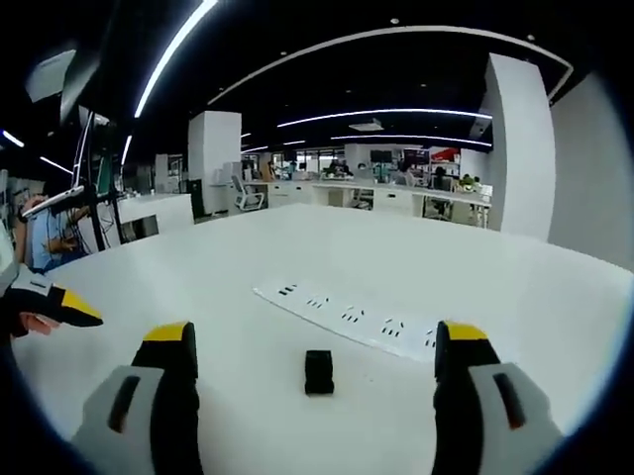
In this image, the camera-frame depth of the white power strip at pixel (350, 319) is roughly 19.7 cm.
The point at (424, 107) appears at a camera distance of 321.6 cm.
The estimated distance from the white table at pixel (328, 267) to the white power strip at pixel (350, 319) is 12.2 cm.
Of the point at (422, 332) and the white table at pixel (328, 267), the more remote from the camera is the white table at pixel (328, 267).
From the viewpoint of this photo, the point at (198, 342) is 15.2 cm away.
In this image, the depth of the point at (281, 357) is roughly 14.9 cm.
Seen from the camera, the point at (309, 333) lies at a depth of 17.8 cm.
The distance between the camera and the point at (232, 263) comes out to 32.3 cm.
